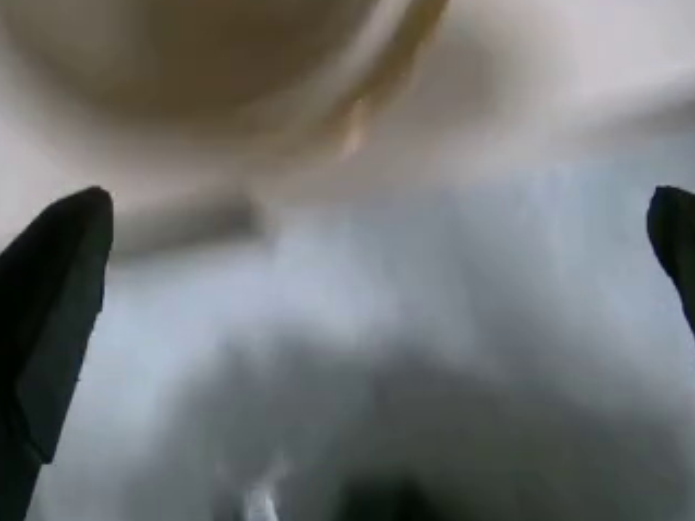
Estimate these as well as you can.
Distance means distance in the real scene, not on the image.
A straight line from pixel (144,275) to pixel (467,463) would be 0.385 metres long.
Pixel (654,458) and pixel (569,504) are 0.085 metres apart.
Of pixel (160,421) and pixel (467,463), the camera is farther from pixel (160,421).
The vector from pixel (645,408) to pixel (160,421) has a length of 0.494 metres.
Taking pixel (569,504) as the reference, pixel (144,275) is farther away by 0.120 metres.
